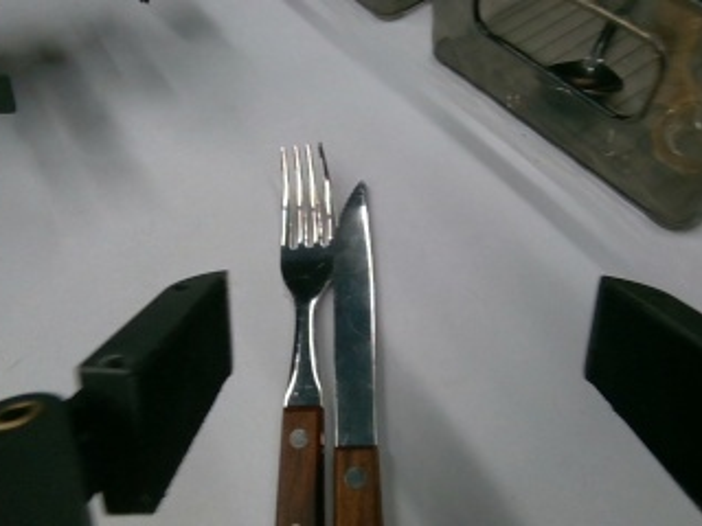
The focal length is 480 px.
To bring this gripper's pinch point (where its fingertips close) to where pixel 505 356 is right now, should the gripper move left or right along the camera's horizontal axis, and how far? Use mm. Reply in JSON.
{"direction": "right", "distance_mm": 41}

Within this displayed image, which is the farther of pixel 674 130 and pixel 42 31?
pixel 42 31

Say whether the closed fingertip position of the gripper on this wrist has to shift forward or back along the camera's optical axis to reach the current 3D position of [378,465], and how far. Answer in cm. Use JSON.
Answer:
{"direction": "forward", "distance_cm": 2.8}

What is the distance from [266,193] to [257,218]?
1.3 cm

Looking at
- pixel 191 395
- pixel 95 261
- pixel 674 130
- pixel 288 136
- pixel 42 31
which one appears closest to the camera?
pixel 191 395

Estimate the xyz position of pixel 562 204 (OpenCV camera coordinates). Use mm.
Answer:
(83, -23, 186)

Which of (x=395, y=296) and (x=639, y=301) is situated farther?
(x=395, y=296)

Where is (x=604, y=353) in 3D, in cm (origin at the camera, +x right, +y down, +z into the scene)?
(5.1, 1.8, 9.4)

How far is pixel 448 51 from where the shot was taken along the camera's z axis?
0.743 ft

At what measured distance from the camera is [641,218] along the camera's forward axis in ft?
0.583

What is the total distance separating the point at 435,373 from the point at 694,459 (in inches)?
3.63

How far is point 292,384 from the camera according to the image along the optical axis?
0.521 feet

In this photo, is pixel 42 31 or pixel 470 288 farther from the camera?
pixel 42 31

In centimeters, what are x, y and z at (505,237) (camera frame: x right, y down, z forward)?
(5.9, -1.0, 18.2)

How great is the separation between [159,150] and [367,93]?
106 mm

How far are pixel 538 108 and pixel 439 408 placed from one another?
0.421 ft

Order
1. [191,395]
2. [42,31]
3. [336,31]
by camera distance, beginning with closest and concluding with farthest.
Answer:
[191,395] < [336,31] < [42,31]

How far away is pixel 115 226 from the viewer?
0.701 ft

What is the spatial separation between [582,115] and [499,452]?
125 millimetres

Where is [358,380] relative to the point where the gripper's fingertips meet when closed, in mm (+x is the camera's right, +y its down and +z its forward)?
(-9, 30, 43)

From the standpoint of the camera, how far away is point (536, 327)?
16.2 cm

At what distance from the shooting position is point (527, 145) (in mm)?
203

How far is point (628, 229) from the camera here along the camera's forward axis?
0.577 ft

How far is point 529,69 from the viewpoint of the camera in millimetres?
187

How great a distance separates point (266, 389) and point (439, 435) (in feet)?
0.198

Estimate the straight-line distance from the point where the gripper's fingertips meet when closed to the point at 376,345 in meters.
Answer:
0.059

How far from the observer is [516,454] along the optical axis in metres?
0.143
